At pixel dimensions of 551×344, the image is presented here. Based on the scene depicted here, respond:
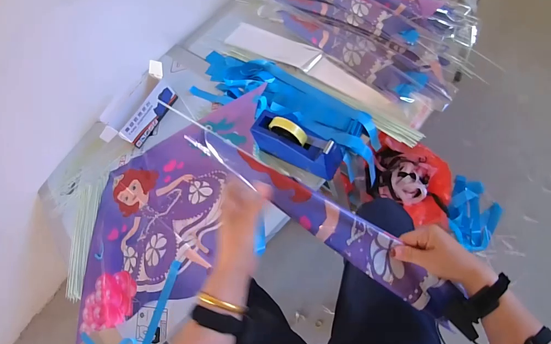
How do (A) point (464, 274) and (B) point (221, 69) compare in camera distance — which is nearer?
(A) point (464, 274)

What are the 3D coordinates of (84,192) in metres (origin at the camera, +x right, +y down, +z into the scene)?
(-0.626, 0.072, 0.988)

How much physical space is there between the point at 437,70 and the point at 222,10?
0.849m

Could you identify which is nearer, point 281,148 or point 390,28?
point 281,148

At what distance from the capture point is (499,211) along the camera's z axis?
3.490ft

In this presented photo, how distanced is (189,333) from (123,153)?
0.787m

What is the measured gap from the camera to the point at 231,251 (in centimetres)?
43.3

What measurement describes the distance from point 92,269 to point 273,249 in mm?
593

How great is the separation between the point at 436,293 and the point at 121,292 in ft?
2.434

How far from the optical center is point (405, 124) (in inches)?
30.49

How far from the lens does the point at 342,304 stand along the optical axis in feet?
2.050

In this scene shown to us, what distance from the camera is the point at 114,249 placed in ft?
2.791

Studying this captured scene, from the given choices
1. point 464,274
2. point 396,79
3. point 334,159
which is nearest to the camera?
point 464,274

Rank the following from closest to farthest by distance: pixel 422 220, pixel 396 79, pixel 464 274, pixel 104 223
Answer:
pixel 464 274
pixel 396 79
pixel 104 223
pixel 422 220

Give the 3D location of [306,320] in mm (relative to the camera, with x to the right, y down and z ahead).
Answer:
(115, 517, 1100)

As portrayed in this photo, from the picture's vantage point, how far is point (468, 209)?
42.69 inches

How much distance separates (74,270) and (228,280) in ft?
2.322

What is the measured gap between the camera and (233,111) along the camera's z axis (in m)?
0.929

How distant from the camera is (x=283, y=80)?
92.9cm

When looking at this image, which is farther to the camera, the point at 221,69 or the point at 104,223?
the point at 221,69

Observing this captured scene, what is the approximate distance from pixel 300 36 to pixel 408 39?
0.333 m

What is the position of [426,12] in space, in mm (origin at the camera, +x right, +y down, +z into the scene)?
(454, -462, 850)

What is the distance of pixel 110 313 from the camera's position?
76.1 cm
